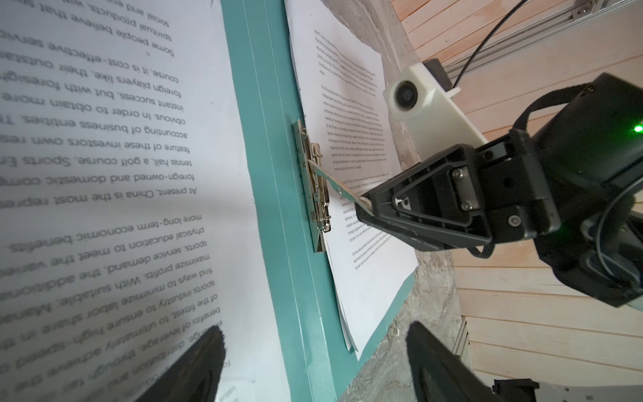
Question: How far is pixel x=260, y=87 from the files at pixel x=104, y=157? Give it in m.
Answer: 0.100

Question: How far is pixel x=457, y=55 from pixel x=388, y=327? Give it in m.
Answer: 0.792

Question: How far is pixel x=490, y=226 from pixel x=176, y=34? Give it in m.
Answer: 0.210

